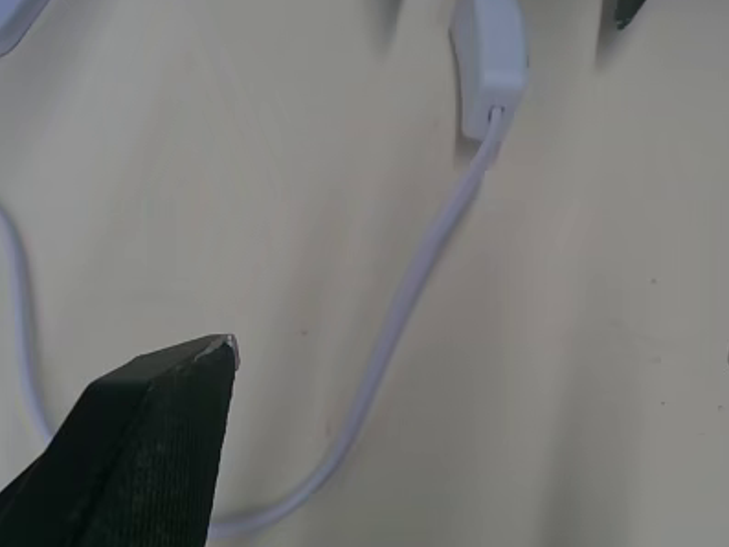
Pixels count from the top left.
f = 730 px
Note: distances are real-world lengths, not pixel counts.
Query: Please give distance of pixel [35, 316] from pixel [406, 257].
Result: approx 0.11m
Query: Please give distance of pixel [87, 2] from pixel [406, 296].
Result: approx 0.17m
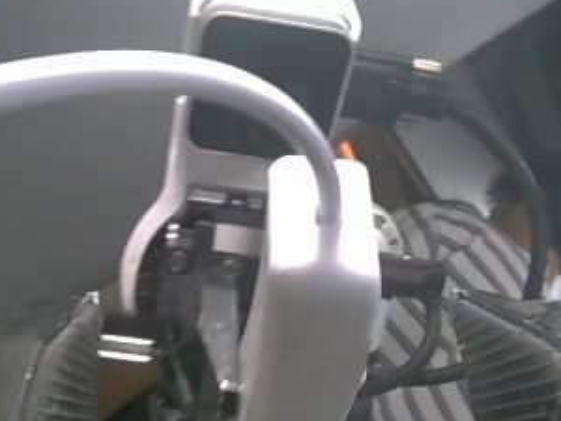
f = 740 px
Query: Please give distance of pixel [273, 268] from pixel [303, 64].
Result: approx 0.12m
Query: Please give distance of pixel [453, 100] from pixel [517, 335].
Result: approx 0.14m
